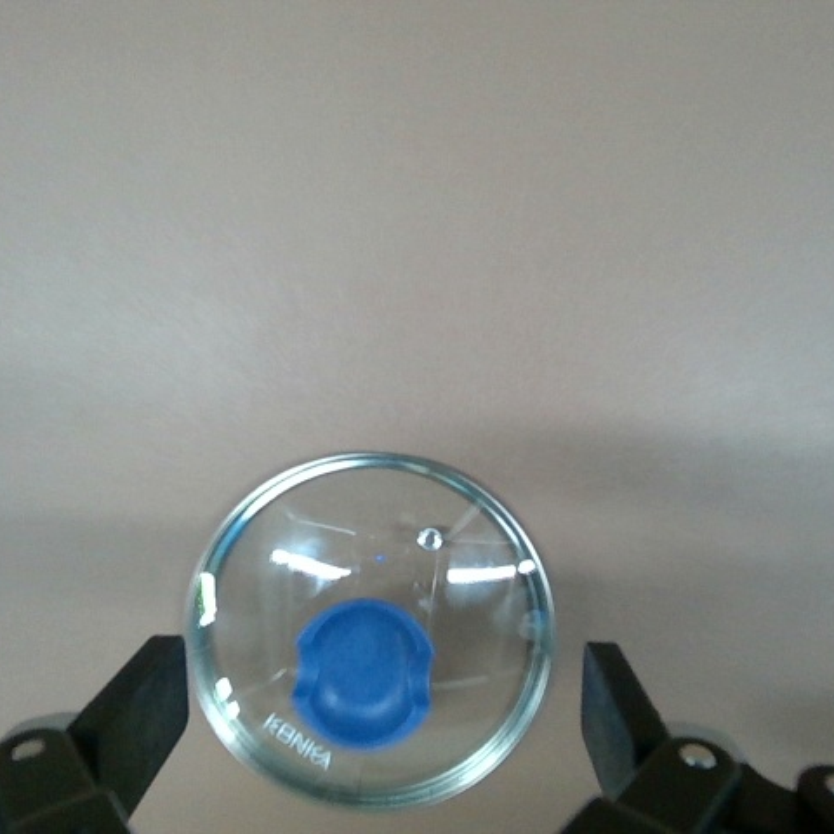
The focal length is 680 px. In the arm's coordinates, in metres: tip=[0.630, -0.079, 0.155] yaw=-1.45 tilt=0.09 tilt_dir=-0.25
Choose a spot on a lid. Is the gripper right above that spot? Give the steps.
Lid: pixel (475, 574)
Spot straight below the gripper: (396, 554)
Offset right in the picture ≈ 0.038 m
Offset up in the picture ≈ -0.011 m
Picture right, in the arm's axes = (cos(yaw), sin(yaw)) = (cos(-1.45), sin(-1.45)) = (0.121, -0.993)
Picture up, in the arm's axes = (-sin(yaw), cos(yaw)) = (0.993, 0.121)
Move = offset right × picture right + offset up × picture up = 0.038 × (0.121, -0.993) + (-0.011) × (0.993, 0.121) = (-0.006, -0.039) m
New position = tip + move = (0.630, -0.079) + (-0.006, -0.039) = (0.624, -0.118) m
Length of the move = √((-0.006)² + (-0.039)²) = 0.039 m
Lined up (within 0.02 m)? 0.039 ≥ 0.02, so no
